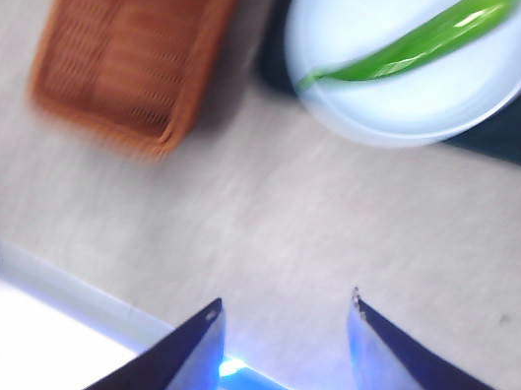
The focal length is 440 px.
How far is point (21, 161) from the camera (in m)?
0.531
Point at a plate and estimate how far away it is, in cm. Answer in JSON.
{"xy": [423, 106], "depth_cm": 36.6}
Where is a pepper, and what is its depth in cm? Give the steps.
Position in the image: (467, 21)
Endpoints: (410, 31), (426, 63)
Span in the image = sqrt((426 - 410)^2 + (63 - 31)^2) = 36 px
Real span ≈ 2.8 cm
Depth = focal length * real span / span in the image = 440 * 2.8 / 36 = 34.2 cm
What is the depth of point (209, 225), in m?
0.436
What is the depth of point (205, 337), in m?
0.104
